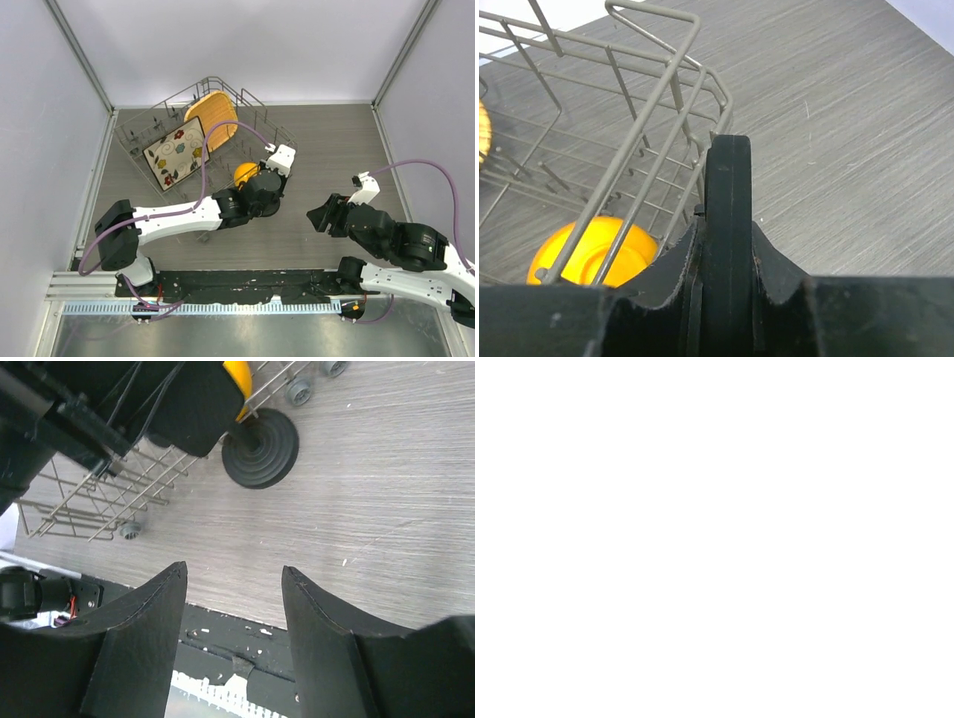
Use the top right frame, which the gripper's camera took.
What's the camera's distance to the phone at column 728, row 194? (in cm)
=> About 10.7 centimeters from the camera.
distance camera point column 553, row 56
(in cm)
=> I'd say 51.4 centimeters.
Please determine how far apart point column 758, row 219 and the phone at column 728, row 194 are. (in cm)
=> My estimate is 28.3 centimeters.
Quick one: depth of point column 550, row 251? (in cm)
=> Its depth is about 26.5 centimeters.
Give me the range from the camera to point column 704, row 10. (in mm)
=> Point column 704, row 10 sits about 548 millimeters away.
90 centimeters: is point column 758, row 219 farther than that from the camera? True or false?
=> false
